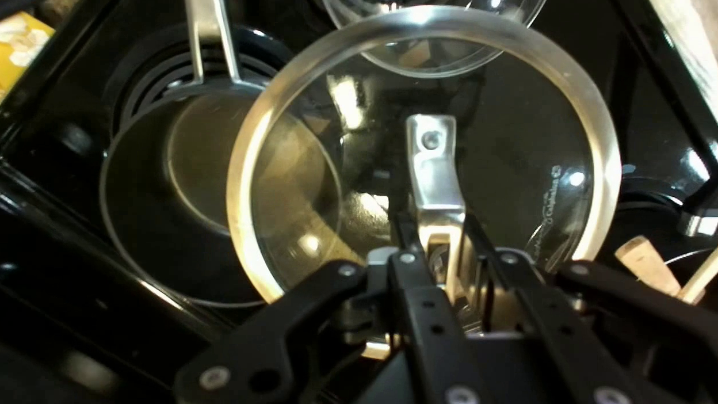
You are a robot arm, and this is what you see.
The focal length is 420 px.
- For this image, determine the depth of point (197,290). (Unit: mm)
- Its depth is about 384 mm.
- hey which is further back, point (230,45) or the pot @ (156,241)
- The pot @ (156,241).
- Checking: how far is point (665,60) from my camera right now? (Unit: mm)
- It's about 412 mm away.
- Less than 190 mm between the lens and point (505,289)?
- Yes
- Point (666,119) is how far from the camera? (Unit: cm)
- That's 44.1 cm.
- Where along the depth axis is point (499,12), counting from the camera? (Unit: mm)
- About 379 mm from the camera.
